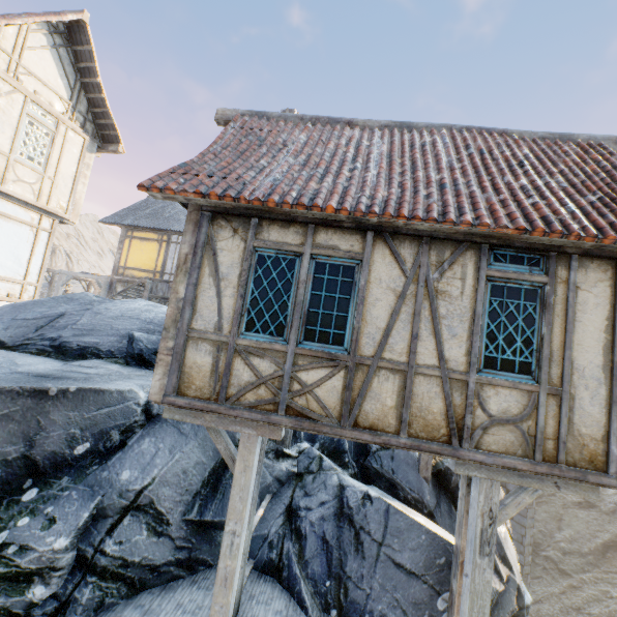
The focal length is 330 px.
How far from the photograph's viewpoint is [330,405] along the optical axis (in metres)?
4.54

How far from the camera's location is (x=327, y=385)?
4.57 meters

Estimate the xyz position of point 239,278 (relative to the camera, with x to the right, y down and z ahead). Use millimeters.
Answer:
(-1008, -439, 4888)

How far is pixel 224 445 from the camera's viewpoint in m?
4.85

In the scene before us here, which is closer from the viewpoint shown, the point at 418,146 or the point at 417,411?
the point at 417,411

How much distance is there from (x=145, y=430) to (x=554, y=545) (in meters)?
21.9

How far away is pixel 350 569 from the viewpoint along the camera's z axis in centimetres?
566

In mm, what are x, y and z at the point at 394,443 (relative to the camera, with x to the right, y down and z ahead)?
(1133, 1761, 4339)

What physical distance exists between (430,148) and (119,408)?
716 cm

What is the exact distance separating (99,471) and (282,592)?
3618 millimetres

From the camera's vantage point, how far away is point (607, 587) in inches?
574

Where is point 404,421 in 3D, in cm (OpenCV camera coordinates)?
(126, 149, 437)

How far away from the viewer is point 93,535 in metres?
4.89

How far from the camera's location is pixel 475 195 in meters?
4.73

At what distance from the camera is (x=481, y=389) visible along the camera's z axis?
4338 millimetres

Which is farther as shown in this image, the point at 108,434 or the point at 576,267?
the point at 108,434

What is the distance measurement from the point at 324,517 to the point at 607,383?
5108 millimetres

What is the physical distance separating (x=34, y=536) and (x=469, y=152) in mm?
8930

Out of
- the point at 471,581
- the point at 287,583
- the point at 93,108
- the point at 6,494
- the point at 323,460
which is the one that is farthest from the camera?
the point at 93,108

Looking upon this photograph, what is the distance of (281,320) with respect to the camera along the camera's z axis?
4.75 m

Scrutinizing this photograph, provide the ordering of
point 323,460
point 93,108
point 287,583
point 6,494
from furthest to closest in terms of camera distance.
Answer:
point 93,108
point 323,460
point 287,583
point 6,494

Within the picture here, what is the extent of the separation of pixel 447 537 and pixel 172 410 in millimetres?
5124

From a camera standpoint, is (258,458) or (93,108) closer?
(258,458)
